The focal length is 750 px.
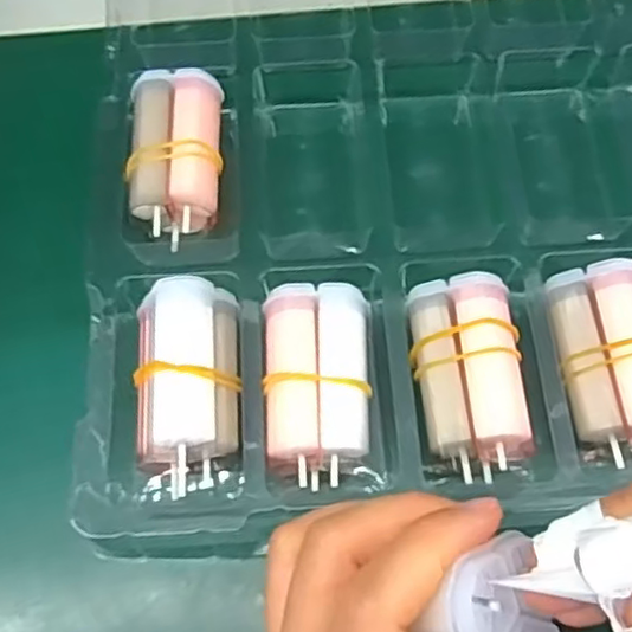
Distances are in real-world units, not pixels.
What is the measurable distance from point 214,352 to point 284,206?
7.9cm

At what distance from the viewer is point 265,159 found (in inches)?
12.83

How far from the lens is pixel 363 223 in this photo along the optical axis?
0.313 m

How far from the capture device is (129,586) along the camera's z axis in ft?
0.854

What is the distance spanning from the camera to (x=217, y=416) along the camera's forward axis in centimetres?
25.8

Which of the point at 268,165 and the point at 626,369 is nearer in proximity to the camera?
the point at 626,369

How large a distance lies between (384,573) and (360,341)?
10.4 centimetres

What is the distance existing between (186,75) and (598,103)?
7.10 inches

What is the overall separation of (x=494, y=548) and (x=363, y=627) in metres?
0.038

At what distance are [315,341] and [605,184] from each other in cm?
15.1

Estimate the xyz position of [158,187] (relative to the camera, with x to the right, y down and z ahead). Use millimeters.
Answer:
(-60, -49, 286)

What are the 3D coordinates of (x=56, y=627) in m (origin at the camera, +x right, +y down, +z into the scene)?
(-0.087, 0.104, 0.255)

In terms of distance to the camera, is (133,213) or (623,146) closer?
(133,213)

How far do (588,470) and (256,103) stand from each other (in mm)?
201

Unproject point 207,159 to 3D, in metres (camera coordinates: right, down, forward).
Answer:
(-0.042, -0.061, 0.293)

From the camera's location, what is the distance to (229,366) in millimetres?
273

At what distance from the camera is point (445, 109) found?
33.5 cm

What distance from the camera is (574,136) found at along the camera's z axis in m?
0.328

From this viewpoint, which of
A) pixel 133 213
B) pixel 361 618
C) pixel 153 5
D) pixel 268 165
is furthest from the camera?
pixel 153 5

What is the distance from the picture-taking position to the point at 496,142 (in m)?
0.328

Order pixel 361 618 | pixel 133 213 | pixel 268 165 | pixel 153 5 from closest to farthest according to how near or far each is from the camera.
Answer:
1. pixel 361 618
2. pixel 133 213
3. pixel 268 165
4. pixel 153 5

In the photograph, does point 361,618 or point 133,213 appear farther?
point 133,213

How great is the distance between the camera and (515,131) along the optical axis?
33.0 cm
